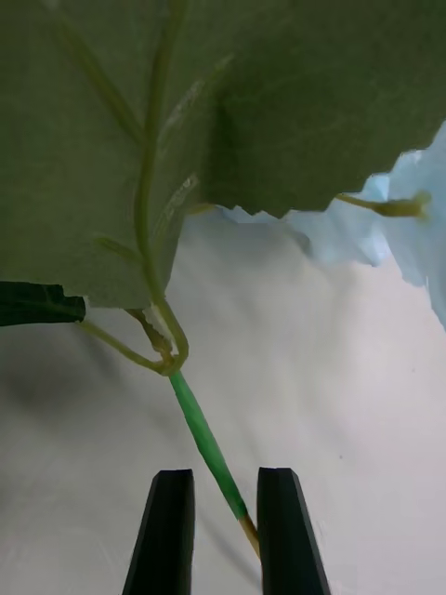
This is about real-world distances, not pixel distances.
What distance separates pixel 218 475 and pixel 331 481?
0.042m

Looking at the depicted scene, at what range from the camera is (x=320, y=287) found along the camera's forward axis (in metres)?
0.129

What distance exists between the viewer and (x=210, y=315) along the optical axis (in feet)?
0.400

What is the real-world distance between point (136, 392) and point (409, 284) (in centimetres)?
10.6

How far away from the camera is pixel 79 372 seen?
0.374ft

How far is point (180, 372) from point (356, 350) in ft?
0.209

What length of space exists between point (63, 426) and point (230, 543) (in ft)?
0.226

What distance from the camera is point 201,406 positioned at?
4.79 inches

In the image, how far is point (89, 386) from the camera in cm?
11.5

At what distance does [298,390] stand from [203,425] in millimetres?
35

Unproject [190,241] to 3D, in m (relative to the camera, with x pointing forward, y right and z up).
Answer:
(0.121, -0.009, 0.019)

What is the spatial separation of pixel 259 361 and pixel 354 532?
0.073m

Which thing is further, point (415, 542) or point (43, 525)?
point (415, 542)

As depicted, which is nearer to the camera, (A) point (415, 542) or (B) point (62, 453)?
(B) point (62, 453)

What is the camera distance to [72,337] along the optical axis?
11.4 centimetres

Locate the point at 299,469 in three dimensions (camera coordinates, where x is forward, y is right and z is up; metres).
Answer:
(0.128, 0.029, -0.060)

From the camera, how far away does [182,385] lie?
0.120 m

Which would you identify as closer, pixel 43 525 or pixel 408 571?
pixel 43 525

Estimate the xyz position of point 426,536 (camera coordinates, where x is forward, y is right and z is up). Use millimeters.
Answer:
(138, 80, -91)

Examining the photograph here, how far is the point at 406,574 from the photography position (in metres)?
0.136

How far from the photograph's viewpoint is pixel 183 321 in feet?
0.395
